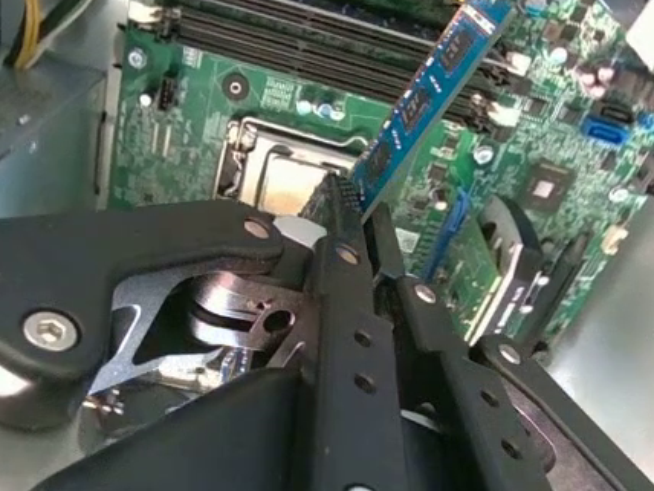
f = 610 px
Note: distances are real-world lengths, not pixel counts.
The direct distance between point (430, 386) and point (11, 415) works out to 65 millimeters.
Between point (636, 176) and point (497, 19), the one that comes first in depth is point (497, 19).
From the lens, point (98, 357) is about 74 millimeters away.
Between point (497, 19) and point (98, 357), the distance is 116 millimeters.
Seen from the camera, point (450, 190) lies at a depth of 284 millimeters.
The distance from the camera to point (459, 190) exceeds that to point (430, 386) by 168 millimeters.
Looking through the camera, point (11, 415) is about 70 millimeters away.
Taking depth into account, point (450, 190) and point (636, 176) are 82 millimeters apart.
